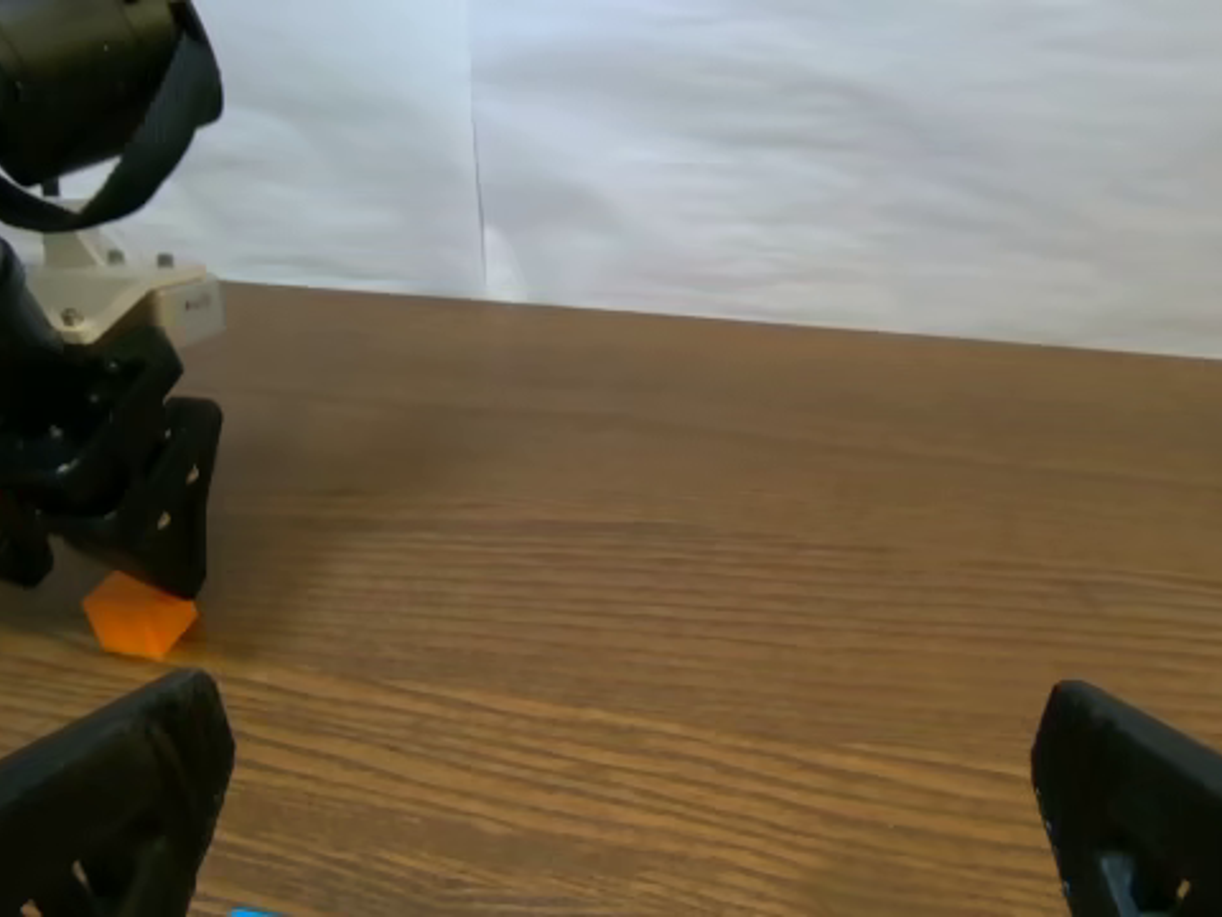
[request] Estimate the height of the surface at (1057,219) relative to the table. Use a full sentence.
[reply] Relative to the table, the height of the surface at (1057,219) is 0.092m.
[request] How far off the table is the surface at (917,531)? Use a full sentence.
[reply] The surface at (917,531) is 0.000m above the table.
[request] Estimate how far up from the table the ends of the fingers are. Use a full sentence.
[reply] The tool tip's height over the table is 0.174m.
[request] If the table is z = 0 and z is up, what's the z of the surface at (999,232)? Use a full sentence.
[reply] Relative to the table, the height of the surface at (999,232) is 0.081m.
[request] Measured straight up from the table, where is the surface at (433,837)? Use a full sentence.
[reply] Relative to the table, the height of the surface at (433,837) is 0.000m.
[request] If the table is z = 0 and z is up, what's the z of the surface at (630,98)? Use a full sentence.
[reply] Relative to the table, the height of the surface at (630,98) is 0.156m.
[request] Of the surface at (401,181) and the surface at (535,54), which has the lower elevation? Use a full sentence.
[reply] The one that's lower is the surface at (401,181).
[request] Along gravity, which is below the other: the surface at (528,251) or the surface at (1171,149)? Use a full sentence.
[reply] Of the surface at (528,251) and the surface at (1171,149), the surface at (528,251) is lower.
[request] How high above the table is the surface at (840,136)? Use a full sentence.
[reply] The surface at (840,136) is 0.138m above the table.
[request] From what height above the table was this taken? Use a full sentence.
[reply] The lens's height over the table is 0.253m.
